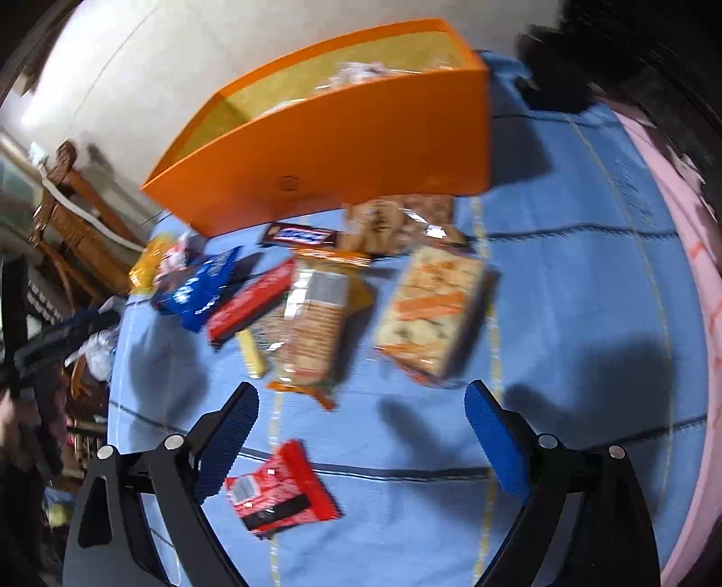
(1) Estimate the true distance between the spot at (179, 262) and the spot at (290, 428).
Solution: approximately 23.4 cm
(2) Estimate how far from the lens the spot at (179, 262) is.
Solution: approximately 27.6 cm
(3) I'm trying to tell which is farther from the camera, the spot at (565, 200) or the spot at (186, 106).
Solution: the spot at (186, 106)
(4) Let me check the distance from the spot at (565, 200) to the spot at (400, 190).
Solution: approximately 14.7 cm
(5) Which one's further back, the spot at (467, 484) or the spot at (290, 428)?
Solution: the spot at (290, 428)
